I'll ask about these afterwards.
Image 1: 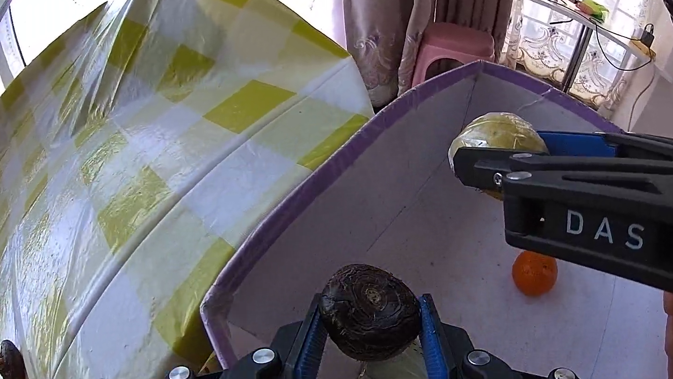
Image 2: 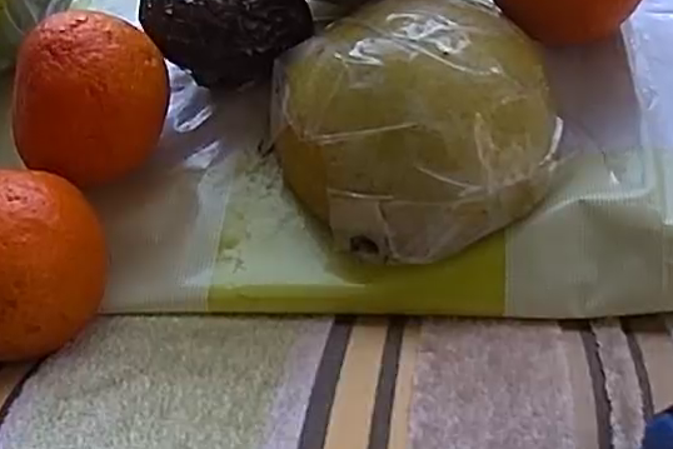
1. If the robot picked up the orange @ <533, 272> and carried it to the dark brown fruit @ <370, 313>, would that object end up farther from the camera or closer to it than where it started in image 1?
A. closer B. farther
A
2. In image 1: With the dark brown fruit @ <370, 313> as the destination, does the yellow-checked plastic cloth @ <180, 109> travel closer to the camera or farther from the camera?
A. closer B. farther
A
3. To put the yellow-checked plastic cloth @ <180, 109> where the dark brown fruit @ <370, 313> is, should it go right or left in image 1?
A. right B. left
A
